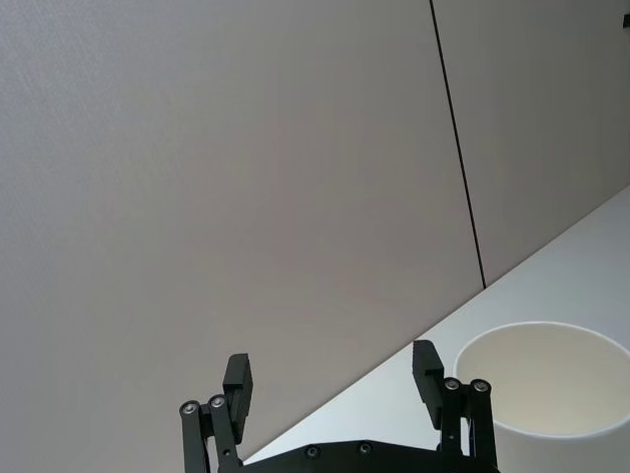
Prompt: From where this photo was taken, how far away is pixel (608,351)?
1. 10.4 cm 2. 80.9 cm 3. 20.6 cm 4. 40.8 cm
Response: 3

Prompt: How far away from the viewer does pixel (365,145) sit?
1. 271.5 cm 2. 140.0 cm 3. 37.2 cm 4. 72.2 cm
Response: 3

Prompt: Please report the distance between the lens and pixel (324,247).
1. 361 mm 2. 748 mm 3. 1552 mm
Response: 1

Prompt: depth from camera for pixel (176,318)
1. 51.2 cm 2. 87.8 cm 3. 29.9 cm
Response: 3

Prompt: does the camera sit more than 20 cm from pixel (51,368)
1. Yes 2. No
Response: 1

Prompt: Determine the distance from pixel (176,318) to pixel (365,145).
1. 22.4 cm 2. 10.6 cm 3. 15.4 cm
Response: 1

